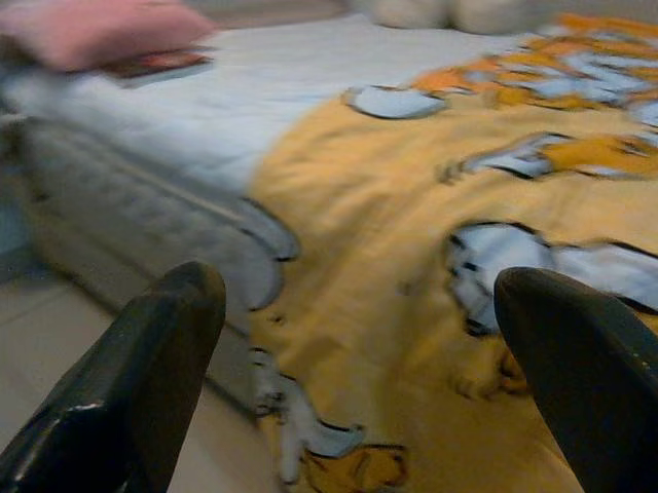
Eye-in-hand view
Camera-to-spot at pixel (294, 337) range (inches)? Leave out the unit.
18.7

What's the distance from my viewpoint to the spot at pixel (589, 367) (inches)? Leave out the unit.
2.8

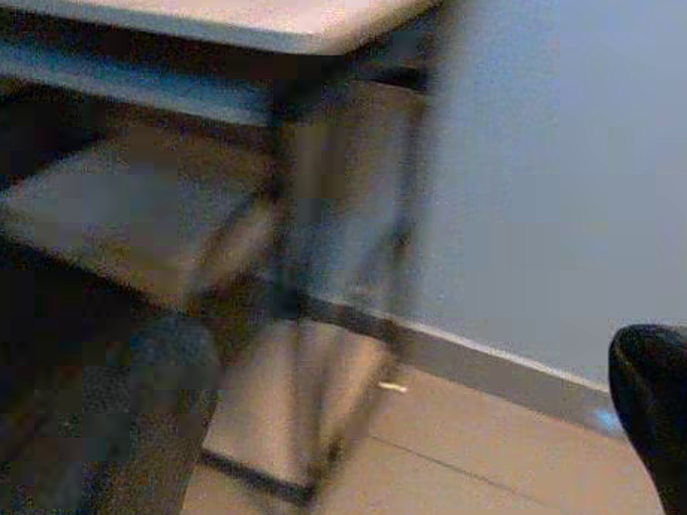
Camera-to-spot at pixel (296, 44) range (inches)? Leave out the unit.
16.6

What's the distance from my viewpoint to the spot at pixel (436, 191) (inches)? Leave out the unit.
36.4

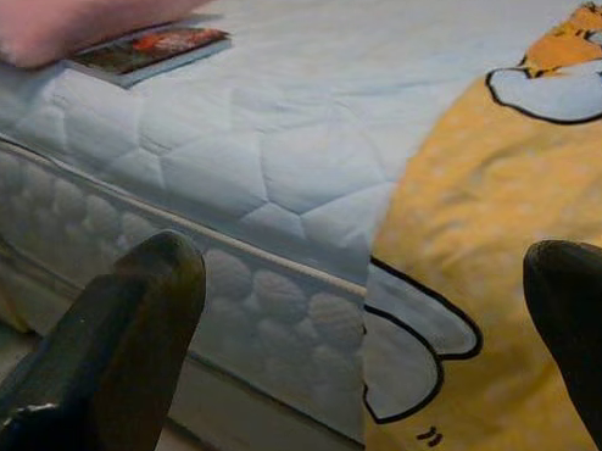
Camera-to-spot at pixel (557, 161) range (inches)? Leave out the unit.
14.7

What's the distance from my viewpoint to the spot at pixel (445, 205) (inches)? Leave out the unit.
15.0

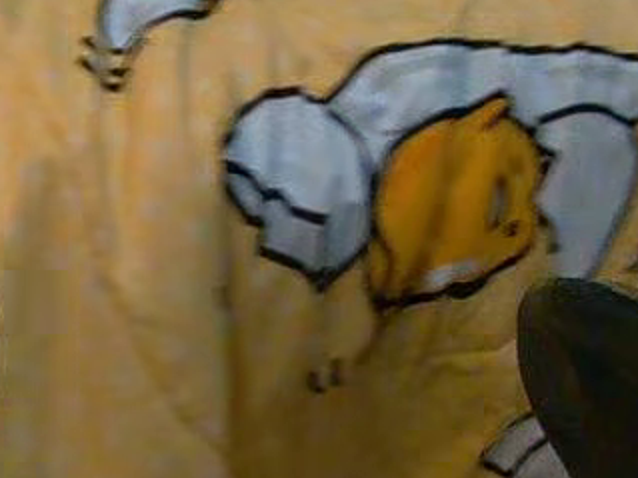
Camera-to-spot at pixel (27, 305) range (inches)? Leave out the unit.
14.0

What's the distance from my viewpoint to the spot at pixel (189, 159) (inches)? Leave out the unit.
15.4

